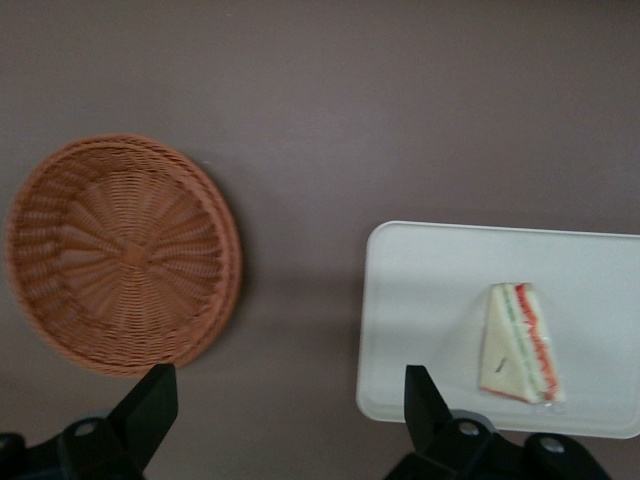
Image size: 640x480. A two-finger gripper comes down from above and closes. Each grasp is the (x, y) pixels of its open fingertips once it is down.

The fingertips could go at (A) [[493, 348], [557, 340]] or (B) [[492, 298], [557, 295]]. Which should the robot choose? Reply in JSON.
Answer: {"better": "A", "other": "slips"}

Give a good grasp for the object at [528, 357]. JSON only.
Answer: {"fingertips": [[492, 358], [565, 362]]}

